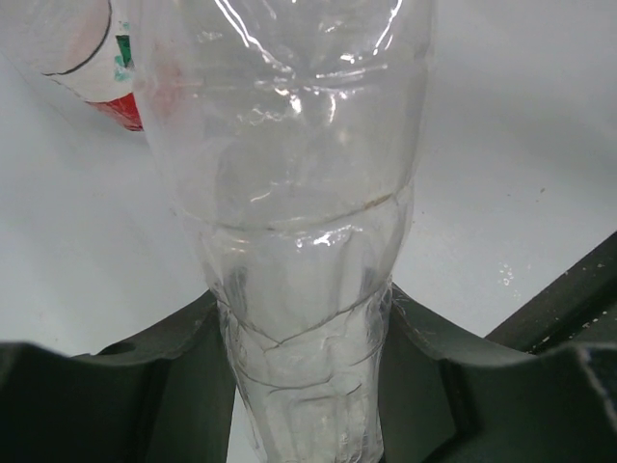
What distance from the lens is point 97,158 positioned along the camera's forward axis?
0.347 meters

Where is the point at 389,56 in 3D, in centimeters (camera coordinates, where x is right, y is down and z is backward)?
(6.7, -15.2, -32.0)

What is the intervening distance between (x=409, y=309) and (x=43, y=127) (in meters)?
0.403

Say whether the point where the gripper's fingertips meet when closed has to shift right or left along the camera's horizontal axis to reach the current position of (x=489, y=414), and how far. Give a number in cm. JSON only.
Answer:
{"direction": "right", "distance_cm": 2.8}

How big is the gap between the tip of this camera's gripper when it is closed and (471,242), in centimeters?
18.8

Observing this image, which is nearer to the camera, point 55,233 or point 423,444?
point 423,444

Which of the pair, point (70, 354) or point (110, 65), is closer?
point (110, 65)

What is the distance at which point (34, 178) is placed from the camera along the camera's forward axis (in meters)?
0.354

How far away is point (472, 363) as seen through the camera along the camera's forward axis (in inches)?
2.39

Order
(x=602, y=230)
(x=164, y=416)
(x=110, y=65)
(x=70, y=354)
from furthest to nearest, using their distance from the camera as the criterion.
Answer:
(x=70, y=354), (x=602, y=230), (x=110, y=65), (x=164, y=416)

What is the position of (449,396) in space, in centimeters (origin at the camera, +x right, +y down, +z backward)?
(2.3, 2.7, -6.2)

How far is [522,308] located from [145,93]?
1.075 ft

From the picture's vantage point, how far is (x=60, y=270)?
33.8 centimetres

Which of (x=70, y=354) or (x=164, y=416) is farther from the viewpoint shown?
(x=70, y=354)

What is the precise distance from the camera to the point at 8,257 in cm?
34.7

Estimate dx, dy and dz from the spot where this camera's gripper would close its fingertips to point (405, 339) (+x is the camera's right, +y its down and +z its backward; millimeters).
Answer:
(25, 8, 58)

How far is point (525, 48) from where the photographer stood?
0.301 m

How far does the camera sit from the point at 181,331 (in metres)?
0.088

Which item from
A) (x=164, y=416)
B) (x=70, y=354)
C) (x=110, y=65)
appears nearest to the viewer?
(x=164, y=416)

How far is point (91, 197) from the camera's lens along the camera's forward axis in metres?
0.343

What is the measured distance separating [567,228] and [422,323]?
0.826 feet

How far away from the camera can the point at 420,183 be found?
0.986ft

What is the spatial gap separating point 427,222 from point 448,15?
0.176 meters

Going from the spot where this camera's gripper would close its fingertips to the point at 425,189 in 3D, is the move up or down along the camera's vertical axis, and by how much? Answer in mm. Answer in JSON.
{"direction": "up", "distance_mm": 53}

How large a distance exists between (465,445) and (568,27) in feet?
1.171

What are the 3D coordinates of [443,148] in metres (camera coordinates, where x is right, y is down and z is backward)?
(0.106, -0.069, -0.301)

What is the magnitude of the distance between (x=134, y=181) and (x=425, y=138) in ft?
0.840
